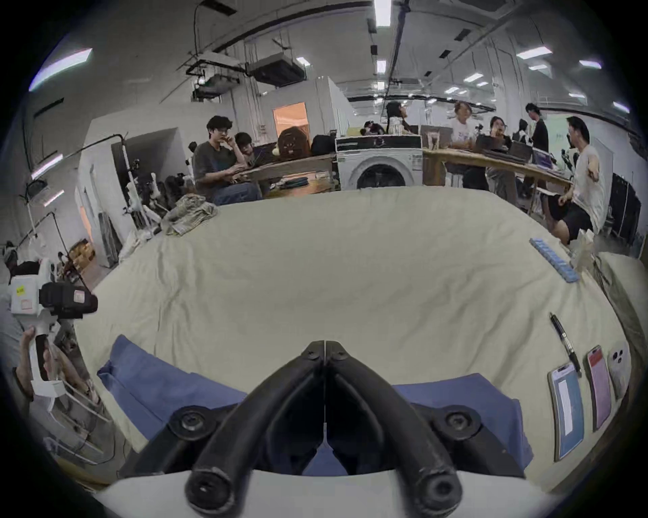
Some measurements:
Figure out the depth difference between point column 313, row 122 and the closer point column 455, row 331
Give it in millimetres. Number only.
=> 4785
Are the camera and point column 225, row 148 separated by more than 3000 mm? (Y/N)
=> N
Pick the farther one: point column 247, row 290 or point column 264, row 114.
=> point column 264, row 114
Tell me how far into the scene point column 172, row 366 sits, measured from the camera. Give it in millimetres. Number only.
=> 219
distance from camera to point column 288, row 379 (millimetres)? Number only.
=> 71
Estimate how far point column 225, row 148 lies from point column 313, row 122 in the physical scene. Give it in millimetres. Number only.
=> 4765
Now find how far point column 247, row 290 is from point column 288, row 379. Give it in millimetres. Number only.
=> 326
